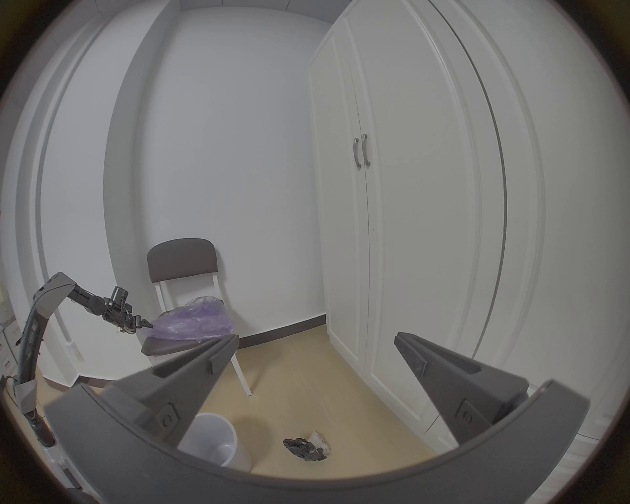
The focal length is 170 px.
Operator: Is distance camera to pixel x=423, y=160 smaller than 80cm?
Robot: yep
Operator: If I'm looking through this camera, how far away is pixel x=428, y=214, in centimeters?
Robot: 35.7
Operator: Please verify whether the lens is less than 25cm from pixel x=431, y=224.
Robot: nope
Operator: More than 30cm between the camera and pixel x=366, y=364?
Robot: yep
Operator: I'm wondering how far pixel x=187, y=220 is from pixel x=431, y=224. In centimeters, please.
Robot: 109.2
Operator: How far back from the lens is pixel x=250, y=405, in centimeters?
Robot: 62.9
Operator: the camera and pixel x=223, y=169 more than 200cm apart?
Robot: nope
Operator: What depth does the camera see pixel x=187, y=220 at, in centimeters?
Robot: 80.4
